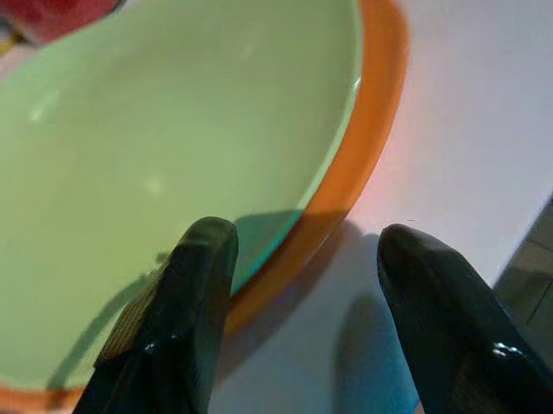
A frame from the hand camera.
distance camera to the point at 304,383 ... 0.112 metres.
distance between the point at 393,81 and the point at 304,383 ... 0.109 metres.
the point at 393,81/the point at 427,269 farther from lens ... The point at 393,81.
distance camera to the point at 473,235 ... 0.115 metres.
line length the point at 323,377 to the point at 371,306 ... 0.027 metres.
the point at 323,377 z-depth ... 0.110 metres.
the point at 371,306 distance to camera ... 0.114 metres.
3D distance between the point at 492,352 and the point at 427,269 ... 0.020 metres.
